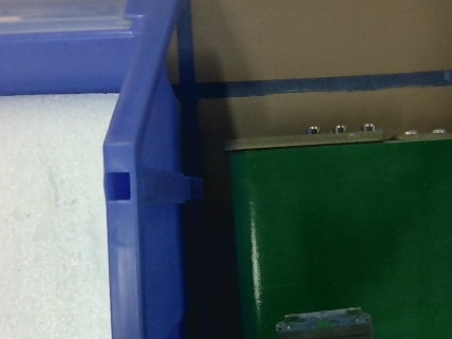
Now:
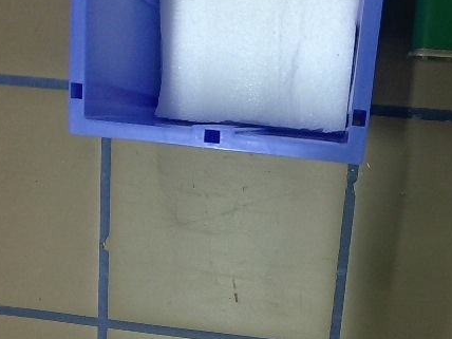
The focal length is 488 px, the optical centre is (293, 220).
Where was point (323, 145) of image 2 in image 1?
out of view
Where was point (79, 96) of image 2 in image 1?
out of view
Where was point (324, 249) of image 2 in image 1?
out of view
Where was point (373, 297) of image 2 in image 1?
out of view
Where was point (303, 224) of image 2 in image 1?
out of view
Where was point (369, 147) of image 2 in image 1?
out of view
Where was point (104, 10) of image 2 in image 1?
out of view
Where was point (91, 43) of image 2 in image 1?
out of view
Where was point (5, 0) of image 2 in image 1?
out of view
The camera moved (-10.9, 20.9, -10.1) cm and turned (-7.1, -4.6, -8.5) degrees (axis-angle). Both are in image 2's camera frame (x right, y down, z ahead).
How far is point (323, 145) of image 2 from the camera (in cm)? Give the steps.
Same point in image 1: out of view, so can't triangulate
Estimated depth ≈ 31.5 cm
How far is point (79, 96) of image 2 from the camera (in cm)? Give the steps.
Same point in image 1: out of view, so can't triangulate
Estimated depth ≈ 32.6 cm
